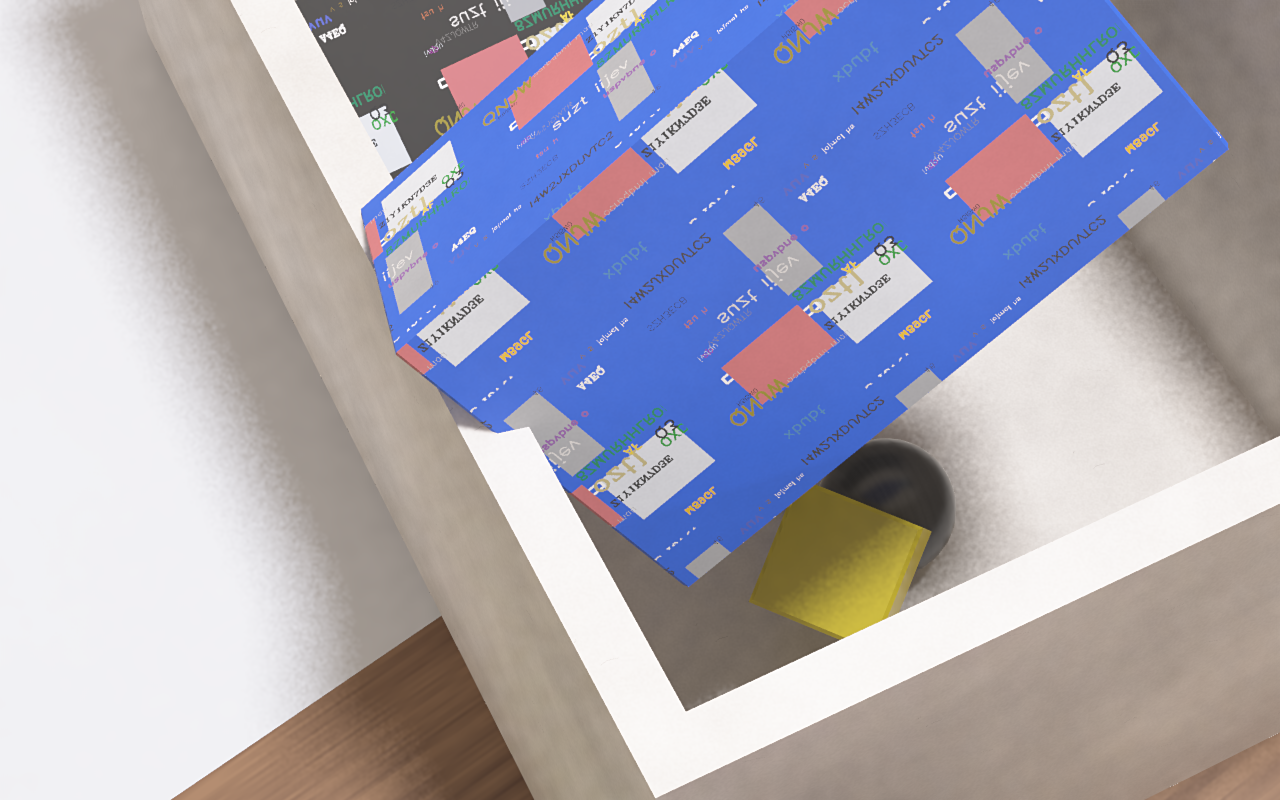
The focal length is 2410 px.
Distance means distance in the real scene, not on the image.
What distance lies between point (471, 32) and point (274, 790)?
0.216m

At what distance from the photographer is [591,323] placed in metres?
0.517

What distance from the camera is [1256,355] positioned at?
2.325ft

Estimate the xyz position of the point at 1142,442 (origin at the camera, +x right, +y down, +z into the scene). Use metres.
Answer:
(0.150, 0.013, 0.718)

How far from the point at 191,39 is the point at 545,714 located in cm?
24.2

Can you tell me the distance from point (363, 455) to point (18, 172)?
6.35 inches

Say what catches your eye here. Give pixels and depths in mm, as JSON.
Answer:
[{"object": "box", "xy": [763, 233], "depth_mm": 513}]

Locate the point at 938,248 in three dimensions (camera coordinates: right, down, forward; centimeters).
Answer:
(6.5, -3.3, 52.5)

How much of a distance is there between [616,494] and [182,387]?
0.234 m

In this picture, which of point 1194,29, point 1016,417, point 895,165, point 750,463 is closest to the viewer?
point 895,165

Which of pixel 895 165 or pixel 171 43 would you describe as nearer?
pixel 895 165

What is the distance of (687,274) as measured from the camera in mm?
515

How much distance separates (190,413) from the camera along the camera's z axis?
730mm

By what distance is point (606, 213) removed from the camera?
50.2 centimetres

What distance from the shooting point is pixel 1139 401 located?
0.725 metres

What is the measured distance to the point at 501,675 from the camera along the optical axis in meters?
0.625

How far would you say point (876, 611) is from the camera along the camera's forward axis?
2.061ft

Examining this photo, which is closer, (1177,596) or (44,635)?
(1177,596)
